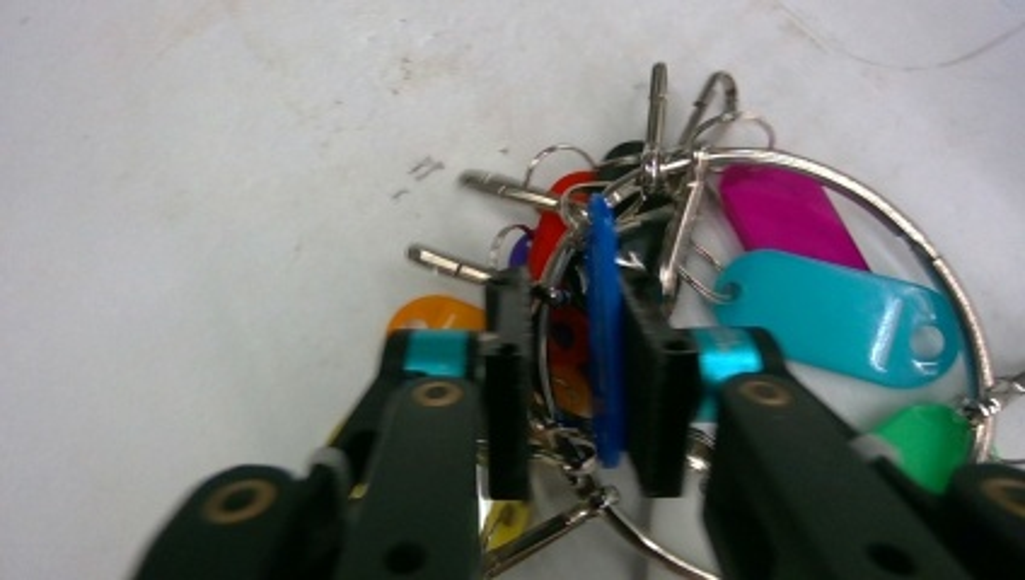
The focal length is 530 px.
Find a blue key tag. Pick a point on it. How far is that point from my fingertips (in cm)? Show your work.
Where the fingertips would meet: pixel (554, 320), depth ≈ 11.2 cm
Blue key tag: pixel (859, 322), depth ≈ 10.5 cm
Forward = object depth - fingertip depth = 10.5 - 11.2 = -0.7 cm
Right of the fingertips ≈ 6.1 cm
Down from the fingertips ≈ 0.0 cm
Straight-line distance = sqrt(forward^2 + right^2 + down^2) = sqrt((-0.7)^2 + 6.1^2 + 0.0^2) = 6.1 cm
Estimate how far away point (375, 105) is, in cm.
14.5
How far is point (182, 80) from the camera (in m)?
0.159
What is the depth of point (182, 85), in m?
0.158
